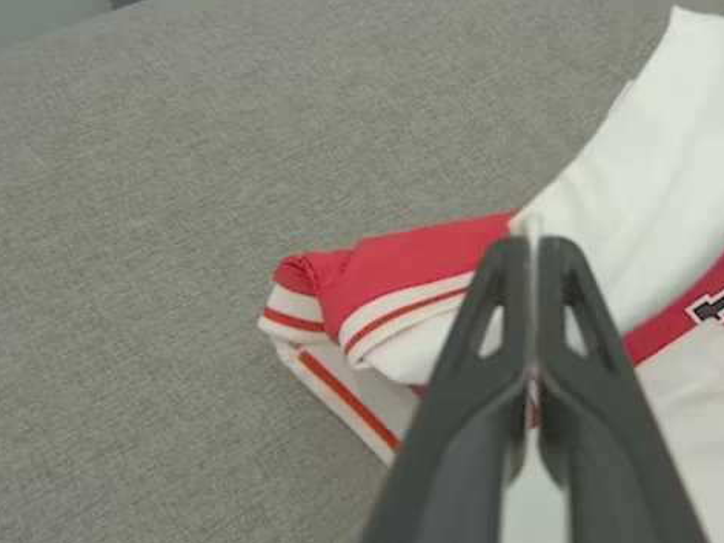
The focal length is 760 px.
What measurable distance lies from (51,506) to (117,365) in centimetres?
4.8

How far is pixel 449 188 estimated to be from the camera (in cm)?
31.2

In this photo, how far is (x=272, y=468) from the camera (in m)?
0.26

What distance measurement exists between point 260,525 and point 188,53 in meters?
0.23

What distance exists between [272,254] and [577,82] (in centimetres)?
16.4

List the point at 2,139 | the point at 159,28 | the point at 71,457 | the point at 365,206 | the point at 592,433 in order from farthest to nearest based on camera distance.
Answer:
the point at 159,28, the point at 2,139, the point at 365,206, the point at 71,457, the point at 592,433

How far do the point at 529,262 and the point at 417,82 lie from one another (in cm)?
26.6

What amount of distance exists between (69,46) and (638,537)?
38.9 centimetres

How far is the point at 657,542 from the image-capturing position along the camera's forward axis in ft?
0.21

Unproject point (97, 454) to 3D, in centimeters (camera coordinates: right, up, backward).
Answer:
(-8.3, -5.8, -26.4)

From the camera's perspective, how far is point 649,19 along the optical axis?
0.37 metres

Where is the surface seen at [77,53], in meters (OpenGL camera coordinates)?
(-0.134, 0.106, -0.384)

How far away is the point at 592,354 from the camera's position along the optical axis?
0.09 metres

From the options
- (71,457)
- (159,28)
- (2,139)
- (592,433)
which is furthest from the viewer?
(159,28)

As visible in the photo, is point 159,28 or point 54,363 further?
point 159,28

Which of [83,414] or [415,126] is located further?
[415,126]

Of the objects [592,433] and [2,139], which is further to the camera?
[2,139]

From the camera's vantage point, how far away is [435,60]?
14.02 inches

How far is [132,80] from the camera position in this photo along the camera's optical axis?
0.36 meters

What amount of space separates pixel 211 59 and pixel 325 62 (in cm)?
5.3

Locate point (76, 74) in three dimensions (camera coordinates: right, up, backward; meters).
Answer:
(-0.130, 0.092, -0.370)

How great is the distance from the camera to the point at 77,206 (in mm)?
319

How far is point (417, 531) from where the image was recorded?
0.07m
